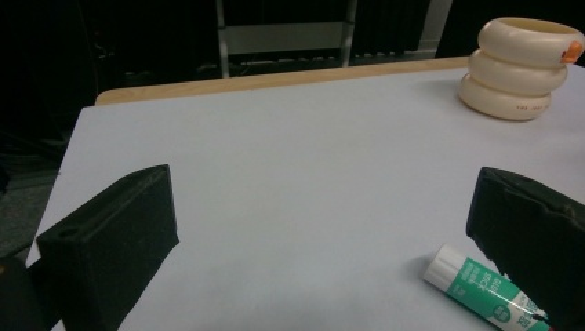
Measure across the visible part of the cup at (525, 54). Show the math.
True size ≈ 13.2 cm
Endpoints: (503, 118), (538, 19)
Size in pixels = √((538 - 503)² + (118 - 19)²) = 105 px
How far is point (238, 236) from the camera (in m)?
0.208
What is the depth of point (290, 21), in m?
1.745
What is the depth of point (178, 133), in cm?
30.9
